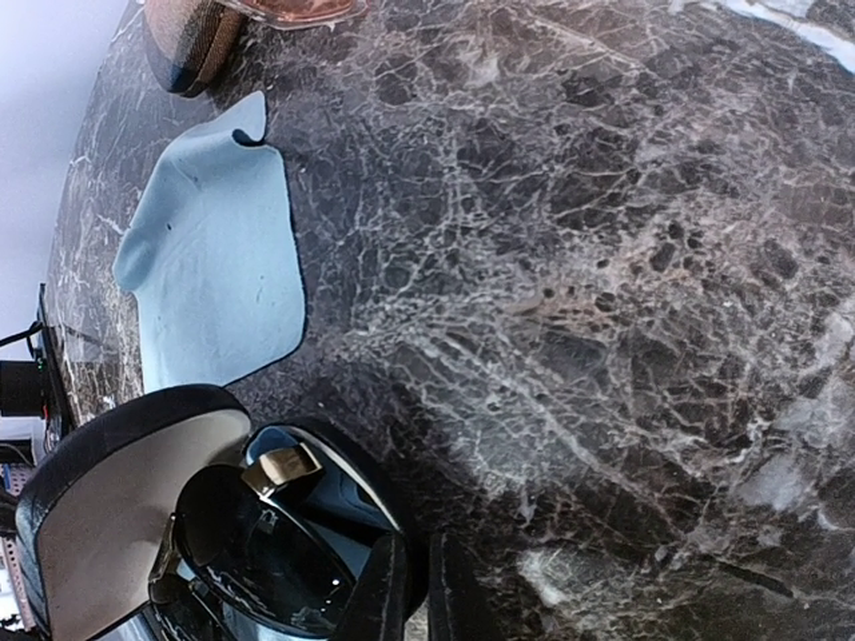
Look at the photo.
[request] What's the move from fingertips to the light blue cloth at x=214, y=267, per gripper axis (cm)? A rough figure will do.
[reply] left: 8 centimeters; up: 3 centimeters; forward: 10 centimeters
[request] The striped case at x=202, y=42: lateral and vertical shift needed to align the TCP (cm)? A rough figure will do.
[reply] left: 9 centimeters; up: 13 centimeters
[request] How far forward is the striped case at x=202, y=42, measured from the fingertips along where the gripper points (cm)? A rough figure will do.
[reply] roughly 13 centimeters
